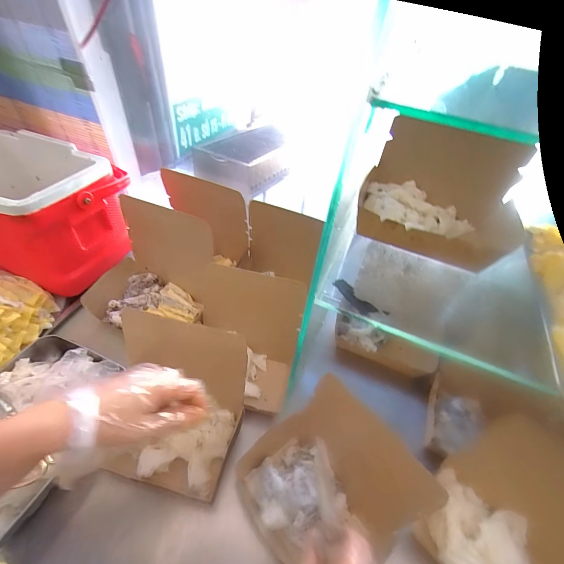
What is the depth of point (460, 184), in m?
0.331
